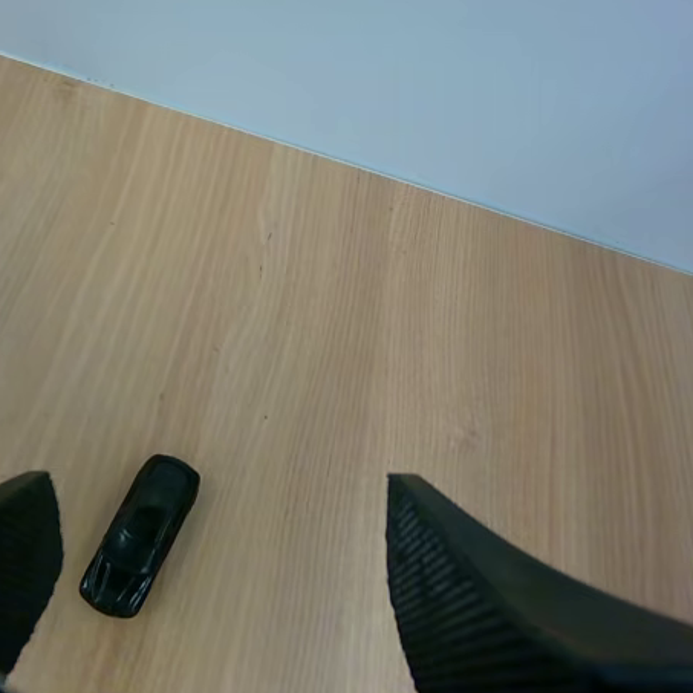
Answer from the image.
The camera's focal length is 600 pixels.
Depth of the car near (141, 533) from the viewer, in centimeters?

24.5 centimeters.

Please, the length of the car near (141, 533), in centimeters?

6.8 centimeters.

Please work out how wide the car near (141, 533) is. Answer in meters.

0.027 meters.

